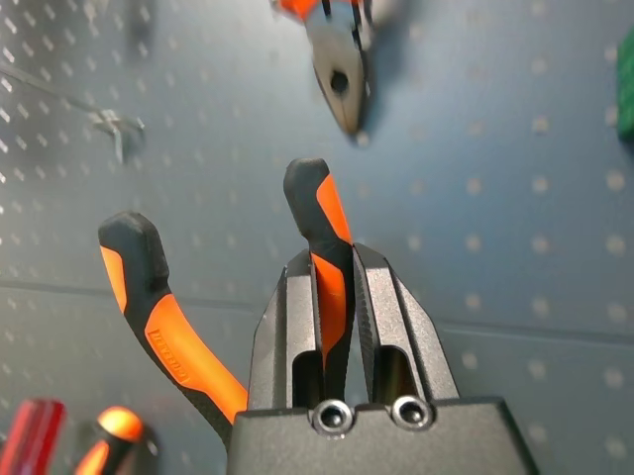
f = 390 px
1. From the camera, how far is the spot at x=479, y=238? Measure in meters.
0.189 m.
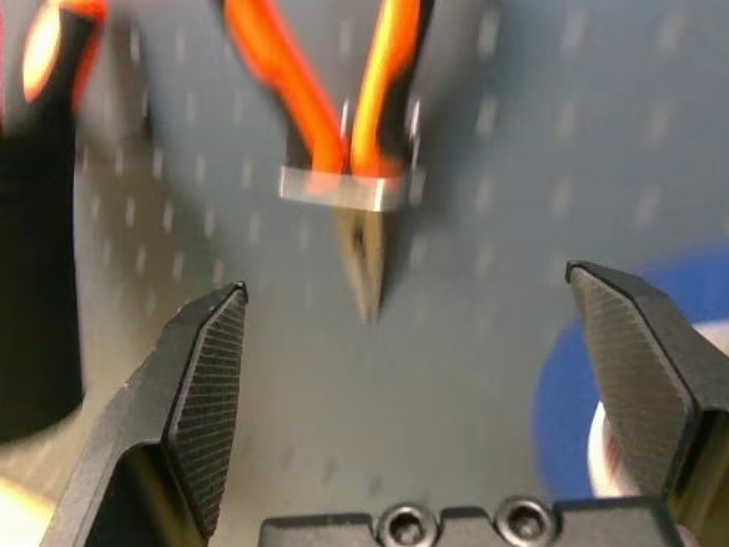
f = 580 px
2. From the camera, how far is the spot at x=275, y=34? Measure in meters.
0.169 m.
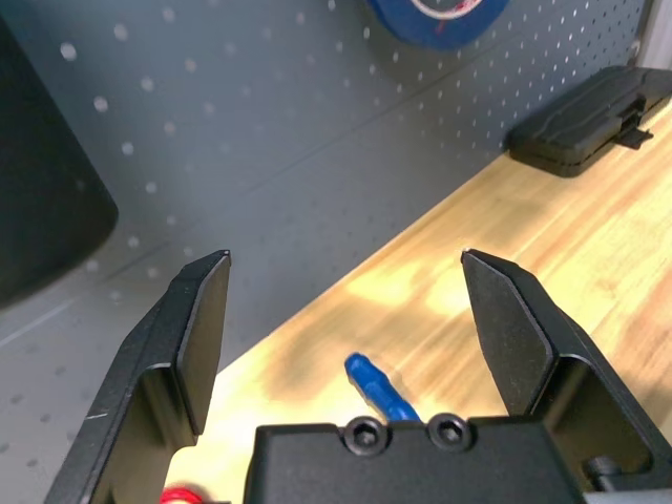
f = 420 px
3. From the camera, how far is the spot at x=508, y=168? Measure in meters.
0.474 m.
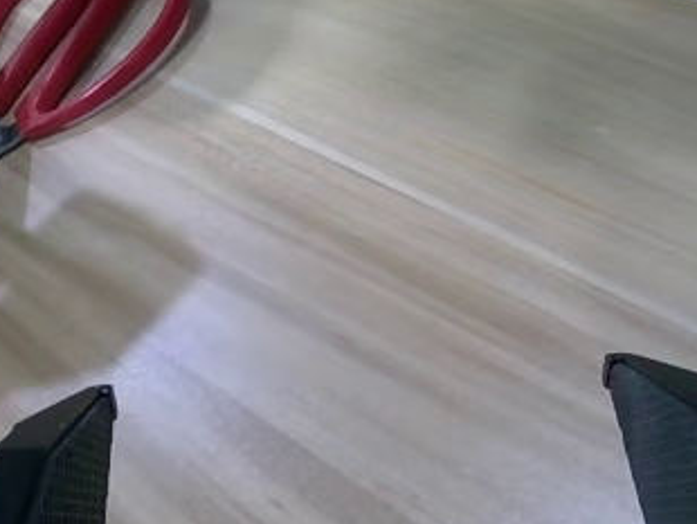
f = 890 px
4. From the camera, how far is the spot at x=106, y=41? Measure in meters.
0.322 m.
